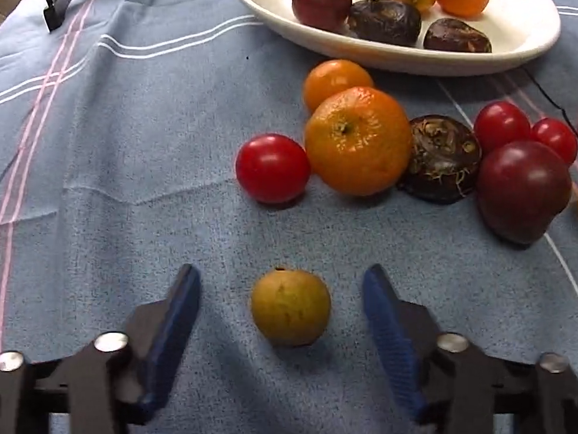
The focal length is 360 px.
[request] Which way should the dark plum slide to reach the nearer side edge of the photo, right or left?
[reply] Right.
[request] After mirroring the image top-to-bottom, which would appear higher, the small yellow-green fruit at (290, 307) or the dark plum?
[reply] The small yellow-green fruit.
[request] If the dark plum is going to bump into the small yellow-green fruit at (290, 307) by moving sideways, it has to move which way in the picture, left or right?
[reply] Left.
